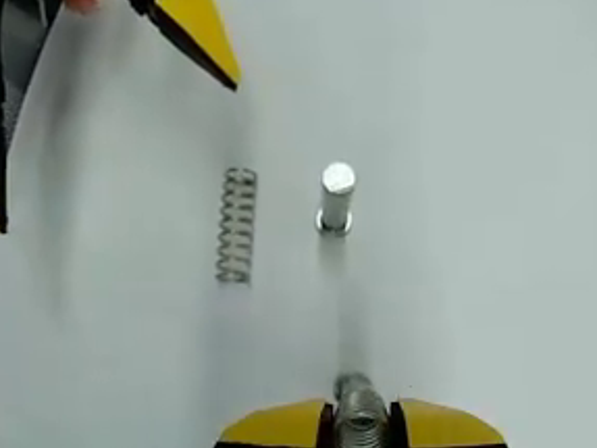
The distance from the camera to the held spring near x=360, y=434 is 11.2 cm.
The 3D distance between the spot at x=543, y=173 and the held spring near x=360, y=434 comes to 17.2 cm.
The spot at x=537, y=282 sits 19.4 cm from the camera.
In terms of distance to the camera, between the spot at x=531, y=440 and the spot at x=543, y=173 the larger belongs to the spot at x=543, y=173.
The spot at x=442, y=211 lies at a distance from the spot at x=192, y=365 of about 13.9 cm.
